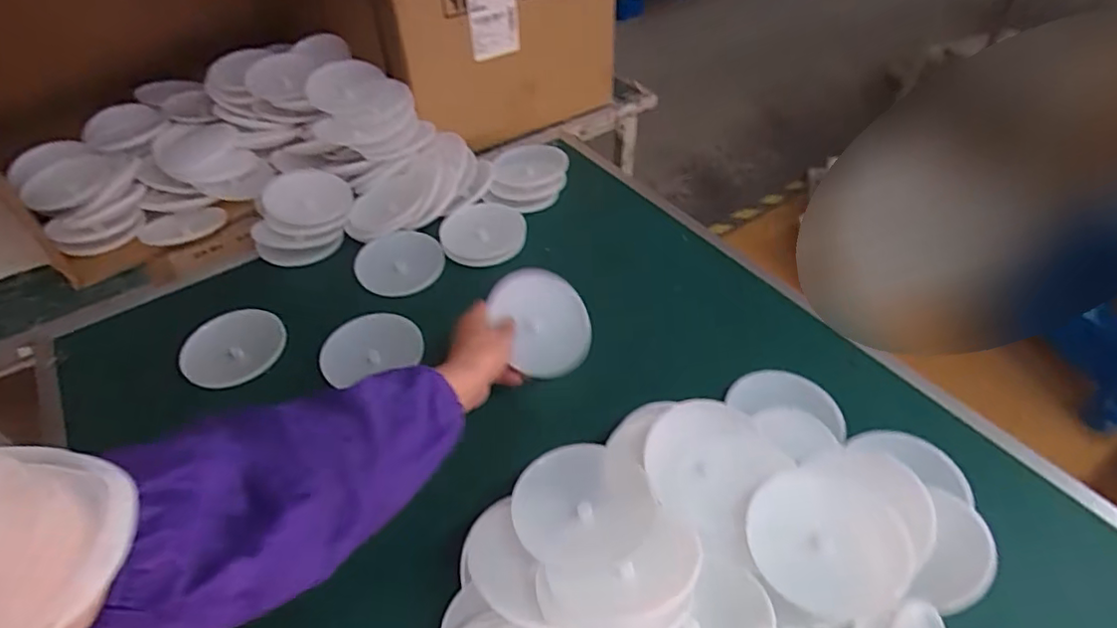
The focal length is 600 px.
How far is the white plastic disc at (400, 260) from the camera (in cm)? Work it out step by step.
Endpoints: (353, 264), (445, 264)
True size ≈ 12.1 cm
Size in pixels = 445 - 353 = 92 px
Distance = focal length · true size / size in pixels = 600 · 12.1 / 92 = 78.9 cm
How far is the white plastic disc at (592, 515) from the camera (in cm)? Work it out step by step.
Endpoints: (510, 506), (656, 506)
True size ≈ 11.8 cm
Size in pixels = 656 - 510 = 146 px
Distance = focal length · true size / size in pixels = 600 · 11.8 / 146 = 48.5 cm
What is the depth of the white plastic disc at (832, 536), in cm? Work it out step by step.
Endpoints: (748, 545), (914, 545)
True size ≈ 12.9 cm
Size in pixels = 914 - 748 = 166 px
Distance = focal length · true size / size in pixels = 600 · 12.9 / 166 = 46.6 cm
